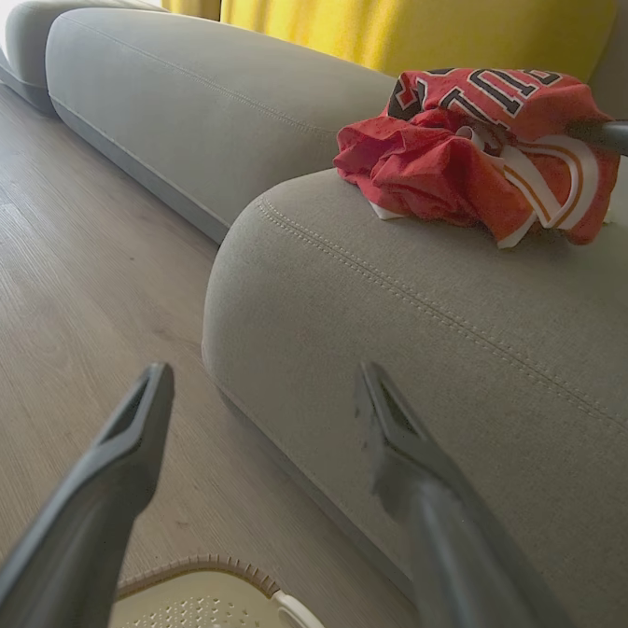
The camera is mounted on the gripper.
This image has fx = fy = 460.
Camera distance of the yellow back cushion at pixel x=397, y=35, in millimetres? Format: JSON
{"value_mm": 1108}
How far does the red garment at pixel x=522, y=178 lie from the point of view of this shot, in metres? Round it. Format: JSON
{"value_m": 0.36}
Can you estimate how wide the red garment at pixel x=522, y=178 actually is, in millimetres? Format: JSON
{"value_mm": 122}
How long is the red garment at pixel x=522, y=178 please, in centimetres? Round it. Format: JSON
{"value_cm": 23}
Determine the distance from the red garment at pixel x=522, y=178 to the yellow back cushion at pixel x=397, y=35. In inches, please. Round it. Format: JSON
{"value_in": 38}
